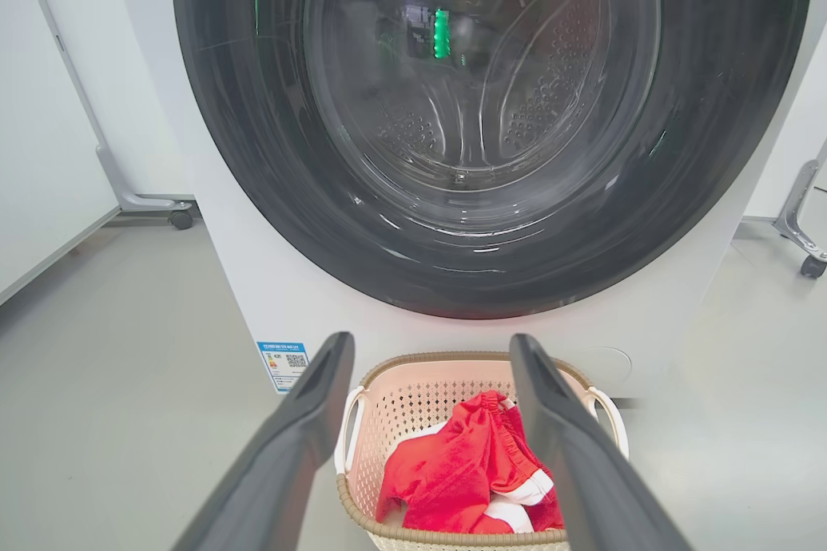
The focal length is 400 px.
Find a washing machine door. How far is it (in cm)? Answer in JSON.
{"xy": [487, 279], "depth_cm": 41.0}
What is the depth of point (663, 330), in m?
0.494
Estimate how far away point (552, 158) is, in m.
0.395
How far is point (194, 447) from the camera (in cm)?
55.1
